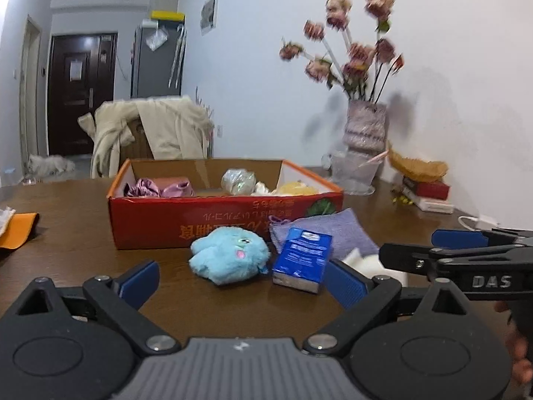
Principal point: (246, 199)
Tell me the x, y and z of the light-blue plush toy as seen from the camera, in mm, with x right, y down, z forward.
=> (-15, 64, 285)
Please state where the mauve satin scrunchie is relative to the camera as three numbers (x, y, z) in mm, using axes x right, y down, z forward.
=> (-159, -10, 441)
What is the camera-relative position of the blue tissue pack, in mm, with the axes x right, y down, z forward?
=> (63, 71, 291)
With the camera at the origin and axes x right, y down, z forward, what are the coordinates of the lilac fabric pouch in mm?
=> (95, 47, 346)
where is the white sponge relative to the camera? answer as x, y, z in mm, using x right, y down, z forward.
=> (120, 68, 252)
